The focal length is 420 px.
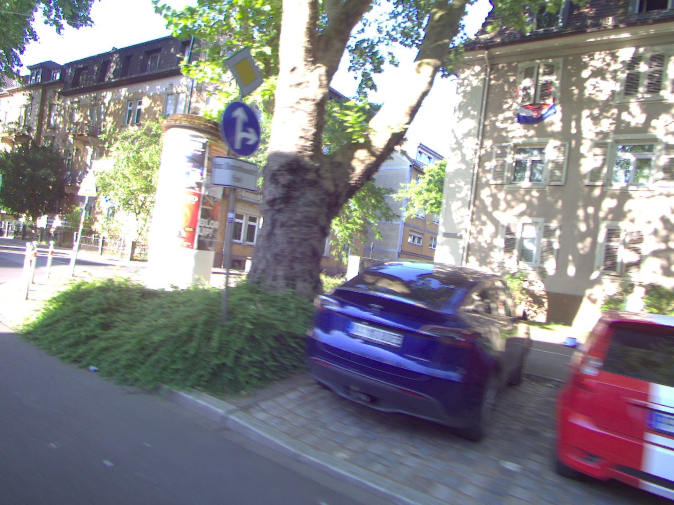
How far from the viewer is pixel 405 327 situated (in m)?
3.54

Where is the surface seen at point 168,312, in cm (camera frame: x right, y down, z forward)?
(-222, 76, 553)

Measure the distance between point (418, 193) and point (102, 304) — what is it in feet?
102

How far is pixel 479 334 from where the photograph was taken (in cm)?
347

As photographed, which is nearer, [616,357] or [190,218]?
[616,357]

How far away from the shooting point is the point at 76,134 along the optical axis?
31978 millimetres

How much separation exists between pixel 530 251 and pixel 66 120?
37187 millimetres

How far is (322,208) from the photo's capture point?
667 centimetres

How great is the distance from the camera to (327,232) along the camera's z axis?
22.7 feet

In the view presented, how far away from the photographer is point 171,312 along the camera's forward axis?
5.48 metres

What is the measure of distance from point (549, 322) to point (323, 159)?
11.7 metres

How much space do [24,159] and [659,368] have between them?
38.4 m

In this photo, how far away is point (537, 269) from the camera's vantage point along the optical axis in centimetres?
1507

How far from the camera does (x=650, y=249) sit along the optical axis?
1334 centimetres

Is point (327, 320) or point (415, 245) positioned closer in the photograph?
point (327, 320)

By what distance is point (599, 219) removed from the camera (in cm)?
1423

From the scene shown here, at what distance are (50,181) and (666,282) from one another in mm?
36700

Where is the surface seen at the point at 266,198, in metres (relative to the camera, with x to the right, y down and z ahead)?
(-1.11, -0.80, 6.56)

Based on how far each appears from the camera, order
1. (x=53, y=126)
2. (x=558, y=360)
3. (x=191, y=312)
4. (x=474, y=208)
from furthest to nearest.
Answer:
(x=53, y=126), (x=474, y=208), (x=558, y=360), (x=191, y=312)

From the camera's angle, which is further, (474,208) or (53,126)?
(53,126)

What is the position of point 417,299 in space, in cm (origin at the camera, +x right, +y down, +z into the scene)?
(72, 41, 367)

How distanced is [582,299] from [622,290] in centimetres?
122

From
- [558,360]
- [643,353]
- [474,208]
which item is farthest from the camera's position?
[474,208]
